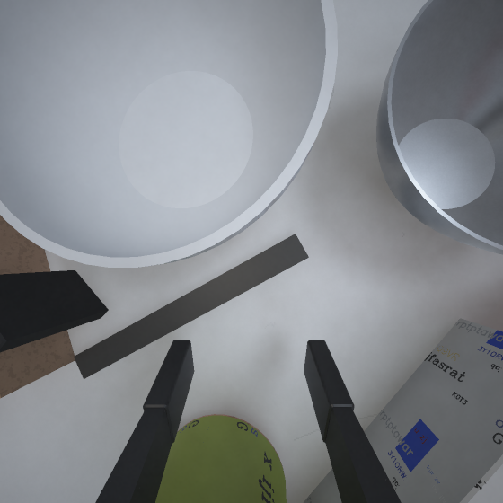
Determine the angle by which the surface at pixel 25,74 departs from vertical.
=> 19°
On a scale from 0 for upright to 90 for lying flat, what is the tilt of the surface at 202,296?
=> 90°
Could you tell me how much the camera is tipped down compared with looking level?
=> 83°
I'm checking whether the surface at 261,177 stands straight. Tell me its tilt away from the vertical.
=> 43°
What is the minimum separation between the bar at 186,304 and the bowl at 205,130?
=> 0.026 meters
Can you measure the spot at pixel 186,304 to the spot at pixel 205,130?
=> 0.111 meters
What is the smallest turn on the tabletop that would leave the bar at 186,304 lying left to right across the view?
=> 29°
